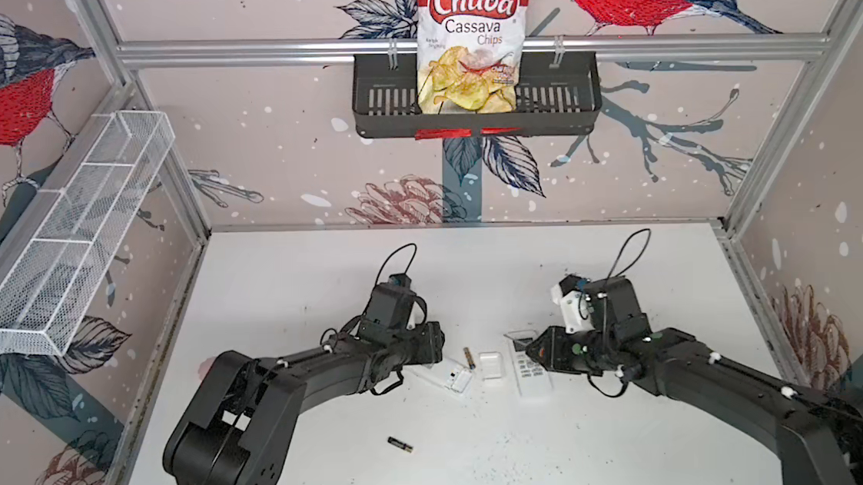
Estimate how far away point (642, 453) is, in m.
0.895
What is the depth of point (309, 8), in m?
0.925
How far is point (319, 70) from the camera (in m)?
0.999
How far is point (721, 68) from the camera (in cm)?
100.7
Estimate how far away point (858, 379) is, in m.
0.909
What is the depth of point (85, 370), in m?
0.895
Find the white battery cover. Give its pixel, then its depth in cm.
(489, 365), 101.3 cm
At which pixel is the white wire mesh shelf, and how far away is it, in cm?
(68, 240), 78.5 cm
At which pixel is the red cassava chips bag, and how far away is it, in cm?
(472, 8), 84.4 cm
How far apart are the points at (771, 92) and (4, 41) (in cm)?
123.5
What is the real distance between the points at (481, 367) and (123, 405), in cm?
64.0
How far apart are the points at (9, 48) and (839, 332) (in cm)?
133.7
